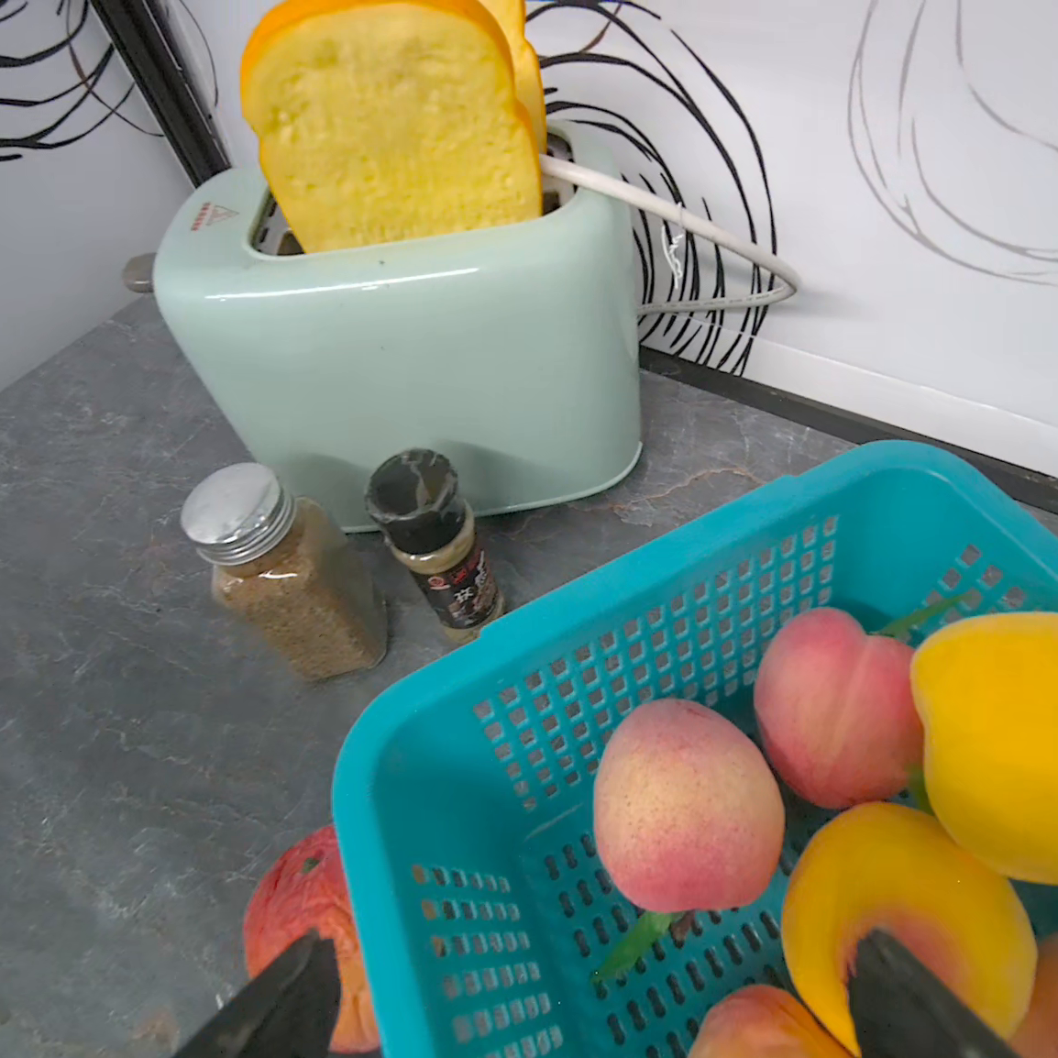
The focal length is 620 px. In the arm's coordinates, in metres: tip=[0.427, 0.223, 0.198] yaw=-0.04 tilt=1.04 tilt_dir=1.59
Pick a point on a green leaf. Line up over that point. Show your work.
Green leaf: at (652, 926)
Spot straight below the gripper: (638, 939)
Offset right in the picture ≈ 0.006 m
Offset up in the picture ≈ 0.004 m
Picture right, in the arm's axes = (cos(yaw), sin(yaw)) = (cos(-0.04), sin(-0.04)) = (0.999, -0.040)
Picture up, in the arm's axes = (-sin(yaw), cos(yaw)) = (0.040, 0.999)
Move = offset right × picture right + offset up × picture up = 0.006 × (0.999, -0.040) + 0.004 × (0.040, 0.999) = (0.006, 0.004) m
Target = tip + move = (0.427, 0.223) + (0.006, 0.004) = (0.433, 0.227) m
Distance to move = √(0.006² + 0.004²) = 0.007 m
Lined up before the move (within 0.02 m)? 0.007 < 0.02, so yes
